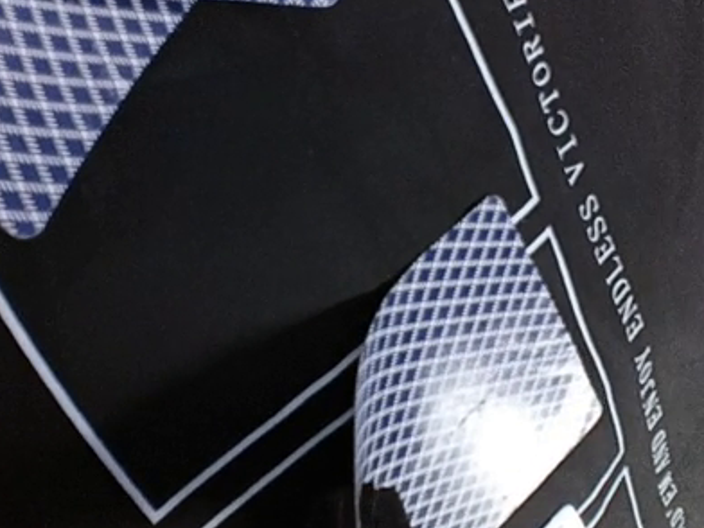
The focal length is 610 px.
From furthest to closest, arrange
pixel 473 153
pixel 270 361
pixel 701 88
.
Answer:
pixel 701 88 > pixel 473 153 > pixel 270 361

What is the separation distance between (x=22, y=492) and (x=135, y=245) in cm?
3.8

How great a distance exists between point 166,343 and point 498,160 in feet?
0.234

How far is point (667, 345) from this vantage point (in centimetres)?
15.9

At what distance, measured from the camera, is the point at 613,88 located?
0.457ft

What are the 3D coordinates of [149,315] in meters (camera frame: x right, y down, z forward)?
(-0.028, 0.007, 0.081)

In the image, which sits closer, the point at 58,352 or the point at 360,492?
the point at 58,352

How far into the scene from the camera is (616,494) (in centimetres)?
15.0

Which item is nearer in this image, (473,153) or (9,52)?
(9,52)

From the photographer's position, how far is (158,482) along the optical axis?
82 millimetres

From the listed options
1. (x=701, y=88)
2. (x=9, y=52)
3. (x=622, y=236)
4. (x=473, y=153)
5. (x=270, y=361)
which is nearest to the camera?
(x=9, y=52)

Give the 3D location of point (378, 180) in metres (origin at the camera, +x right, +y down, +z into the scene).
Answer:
(0.004, -0.014, 0.101)

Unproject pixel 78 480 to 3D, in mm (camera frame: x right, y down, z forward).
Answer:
(-37, 31, 76)

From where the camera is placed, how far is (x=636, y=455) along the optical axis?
0.504ft

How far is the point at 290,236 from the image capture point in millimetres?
92

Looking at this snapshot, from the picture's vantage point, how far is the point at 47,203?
6.6 cm

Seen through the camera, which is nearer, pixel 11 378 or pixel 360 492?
pixel 11 378

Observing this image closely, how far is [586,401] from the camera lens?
13.5cm

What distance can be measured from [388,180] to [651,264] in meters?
0.090

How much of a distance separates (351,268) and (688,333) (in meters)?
0.125

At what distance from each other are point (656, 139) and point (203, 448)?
0.139 m

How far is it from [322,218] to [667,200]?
0.367ft

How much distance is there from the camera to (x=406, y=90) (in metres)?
0.103
